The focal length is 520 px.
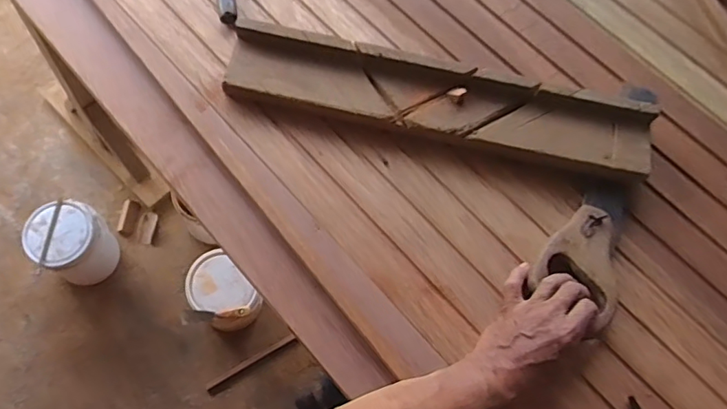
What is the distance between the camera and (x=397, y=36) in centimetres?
74.1

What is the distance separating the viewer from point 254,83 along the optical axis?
648 millimetres

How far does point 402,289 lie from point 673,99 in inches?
18.01

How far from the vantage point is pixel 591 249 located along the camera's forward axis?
2.072 feet

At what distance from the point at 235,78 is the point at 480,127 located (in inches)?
12.22

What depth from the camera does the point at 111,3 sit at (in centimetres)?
68.7

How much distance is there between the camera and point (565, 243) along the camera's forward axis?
62.3 cm

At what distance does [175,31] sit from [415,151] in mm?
363

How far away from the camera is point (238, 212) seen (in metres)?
0.606

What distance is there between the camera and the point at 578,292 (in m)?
0.576

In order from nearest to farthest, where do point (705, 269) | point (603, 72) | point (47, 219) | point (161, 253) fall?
point (705, 269)
point (603, 72)
point (47, 219)
point (161, 253)

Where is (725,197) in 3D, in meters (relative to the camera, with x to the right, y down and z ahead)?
(0.439, -0.007, 0.695)

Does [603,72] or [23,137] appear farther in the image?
[23,137]

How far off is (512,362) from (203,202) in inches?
15.06

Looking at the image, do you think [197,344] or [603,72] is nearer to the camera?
[603,72]

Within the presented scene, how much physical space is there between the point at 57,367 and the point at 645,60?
4.784 feet

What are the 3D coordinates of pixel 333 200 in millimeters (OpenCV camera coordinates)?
(-38, -5, 632)

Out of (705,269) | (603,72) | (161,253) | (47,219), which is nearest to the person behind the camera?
(705,269)

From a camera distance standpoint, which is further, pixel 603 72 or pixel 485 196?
pixel 603 72

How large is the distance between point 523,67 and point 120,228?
1.187 meters

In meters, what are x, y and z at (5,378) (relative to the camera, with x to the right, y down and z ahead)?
(-0.951, 0.461, 1.264)

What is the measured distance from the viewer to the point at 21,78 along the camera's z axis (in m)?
1.568

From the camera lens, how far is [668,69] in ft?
2.521
